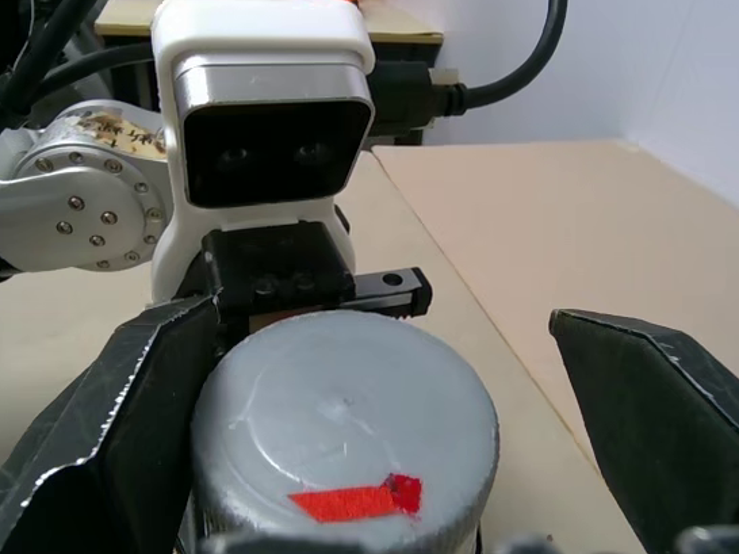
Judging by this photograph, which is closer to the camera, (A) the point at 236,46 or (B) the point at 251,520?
(B) the point at 251,520

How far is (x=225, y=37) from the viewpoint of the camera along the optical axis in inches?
4.07

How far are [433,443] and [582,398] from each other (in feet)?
0.10

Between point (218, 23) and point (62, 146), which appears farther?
point (62, 146)

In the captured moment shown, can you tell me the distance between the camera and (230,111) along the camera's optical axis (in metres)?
0.10

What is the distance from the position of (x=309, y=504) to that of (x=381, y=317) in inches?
1.59

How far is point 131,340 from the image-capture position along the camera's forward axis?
0.07 meters

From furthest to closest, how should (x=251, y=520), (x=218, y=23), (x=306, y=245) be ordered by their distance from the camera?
(x=306, y=245) → (x=218, y=23) → (x=251, y=520)

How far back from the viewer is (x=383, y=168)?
652 mm

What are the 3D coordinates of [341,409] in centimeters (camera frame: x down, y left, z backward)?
(2.1, 0.4, -8.4)

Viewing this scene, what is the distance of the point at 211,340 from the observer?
90 millimetres

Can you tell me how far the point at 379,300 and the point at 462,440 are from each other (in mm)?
76

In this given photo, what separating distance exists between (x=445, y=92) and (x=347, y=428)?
0.10 metres

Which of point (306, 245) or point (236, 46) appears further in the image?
point (306, 245)

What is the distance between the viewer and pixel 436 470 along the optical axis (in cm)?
7.8

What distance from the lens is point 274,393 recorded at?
0.09 meters

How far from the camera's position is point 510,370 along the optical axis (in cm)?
38.5

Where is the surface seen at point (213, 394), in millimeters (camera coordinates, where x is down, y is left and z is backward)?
(19, 25, -83)

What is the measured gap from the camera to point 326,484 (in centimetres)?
7.4

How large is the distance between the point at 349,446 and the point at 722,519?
0.154ft

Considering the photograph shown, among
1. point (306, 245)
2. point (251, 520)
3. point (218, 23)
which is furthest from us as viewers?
point (306, 245)

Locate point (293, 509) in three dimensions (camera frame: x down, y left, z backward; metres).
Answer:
(0.031, 0.010, -0.071)

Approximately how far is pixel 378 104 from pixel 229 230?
52 mm
